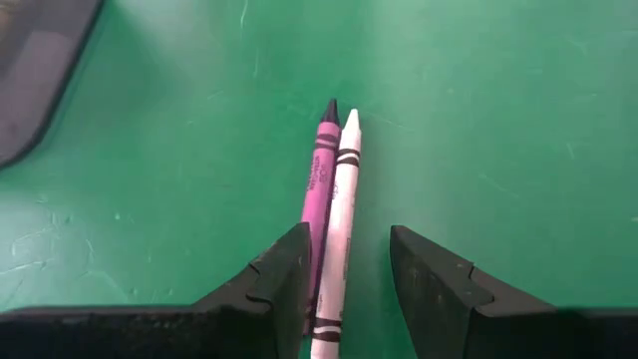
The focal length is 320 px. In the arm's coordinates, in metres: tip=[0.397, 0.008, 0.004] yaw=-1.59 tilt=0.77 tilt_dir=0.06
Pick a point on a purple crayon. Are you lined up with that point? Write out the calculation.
Purple crayon: at (326, 141)
Spot straight below the gripper: (351, 239)
Offset right in the image ≈ -0.008 m
Offset up in the image ≈ 0.038 m
Image right, in the arm's axes = (cos(yaw), sin(yaw)) = (cos(-1.59), sin(-1.59)) = (-0.019, -1.000)
Image up, in the arm's axes = (-sin(yaw), cos(yaw)) = (1.000, -0.019)
Move = offset right · image right + offset up · image up = -0.008 · (-0.019, -1.000) + 0.038 · (1.000, -0.019) = (0.038, 0.007) m
New position = tip + move = (0.397, 0.008) + (0.038, 0.007) = (0.435, 0.015) m
Distance to move = √(0.038² + 0.007²) = 0.039 m
Lined up (within 0.02 m)? 0.039 ≥ 0.02, so no
